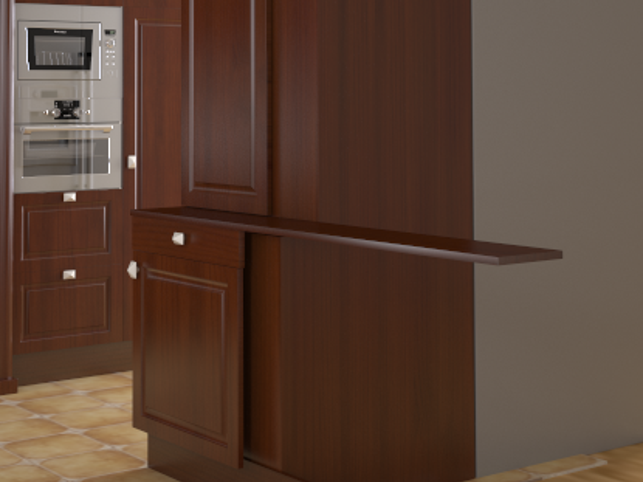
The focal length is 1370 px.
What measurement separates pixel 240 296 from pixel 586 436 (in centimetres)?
134

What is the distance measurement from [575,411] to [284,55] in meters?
1.51

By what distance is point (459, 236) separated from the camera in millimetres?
4127

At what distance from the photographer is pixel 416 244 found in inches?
127

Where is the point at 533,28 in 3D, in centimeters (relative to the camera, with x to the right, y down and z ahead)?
(67, -66, 424)

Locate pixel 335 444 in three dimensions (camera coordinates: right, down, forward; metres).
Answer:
(0.04, 0.55, 3.92)

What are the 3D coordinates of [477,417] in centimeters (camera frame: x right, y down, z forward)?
(47, 52, 422)

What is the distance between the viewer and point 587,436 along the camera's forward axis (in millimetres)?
4507

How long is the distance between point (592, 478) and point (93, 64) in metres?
2.69

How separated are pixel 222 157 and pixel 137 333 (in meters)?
0.61

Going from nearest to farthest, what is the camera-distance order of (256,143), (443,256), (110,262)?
(443,256) < (256,143) < (110,262)

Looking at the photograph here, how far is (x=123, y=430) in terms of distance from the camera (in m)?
4.91

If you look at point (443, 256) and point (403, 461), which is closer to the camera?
point (443, 256)

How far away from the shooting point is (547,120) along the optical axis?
4.31 meters

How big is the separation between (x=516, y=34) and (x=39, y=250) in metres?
2.34

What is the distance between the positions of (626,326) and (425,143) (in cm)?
106

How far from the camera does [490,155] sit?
4179mm

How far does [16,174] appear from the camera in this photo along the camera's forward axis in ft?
18.2

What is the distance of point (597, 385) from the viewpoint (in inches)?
178

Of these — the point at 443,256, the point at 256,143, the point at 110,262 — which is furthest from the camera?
the point at 110,262

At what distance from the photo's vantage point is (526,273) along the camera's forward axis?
4.30 m
